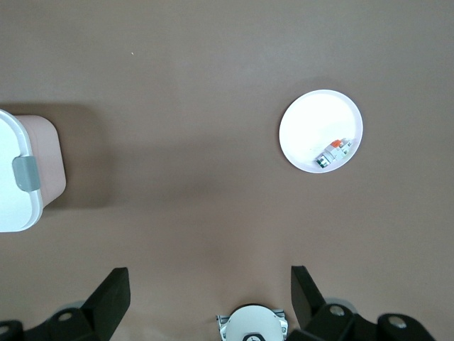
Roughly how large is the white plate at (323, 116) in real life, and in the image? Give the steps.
Real span ≈ 18.3 cm
Edge pixels: (321, 89), (321, 172)
Span in the image = 172 − 89 = 83 px
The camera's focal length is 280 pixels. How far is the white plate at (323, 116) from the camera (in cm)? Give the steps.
Depth = focal length × real span ÷ span in the image = 280 × 18.3 ÷ 83 = 61.7 cm
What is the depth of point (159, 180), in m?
0.66
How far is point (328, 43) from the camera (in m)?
0.57
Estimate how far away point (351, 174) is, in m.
0.65
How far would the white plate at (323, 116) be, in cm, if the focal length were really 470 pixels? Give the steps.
Depth = focal length × real span ÷ span in the image = 470 × 18.3 ÷ 83 = 103.6 cm
